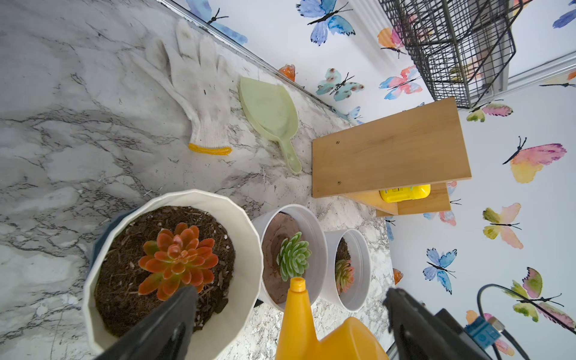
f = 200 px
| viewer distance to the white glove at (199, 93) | 325 millimetres |
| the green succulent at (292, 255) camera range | 269 millimetres |
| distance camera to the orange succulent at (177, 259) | 177 millimetres |
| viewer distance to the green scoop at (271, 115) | 446 millimetres |
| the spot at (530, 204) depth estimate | 592 millimetres |
